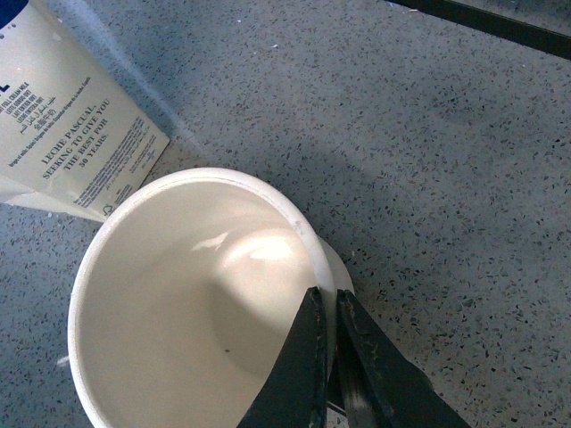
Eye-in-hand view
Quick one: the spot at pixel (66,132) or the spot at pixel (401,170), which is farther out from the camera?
spot at pixel (401,170)
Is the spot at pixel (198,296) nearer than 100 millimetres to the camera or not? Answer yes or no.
no
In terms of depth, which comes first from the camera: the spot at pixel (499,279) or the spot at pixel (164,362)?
spot at pixel (164,362)
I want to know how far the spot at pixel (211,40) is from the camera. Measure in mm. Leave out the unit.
278
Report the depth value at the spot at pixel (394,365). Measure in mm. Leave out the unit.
69
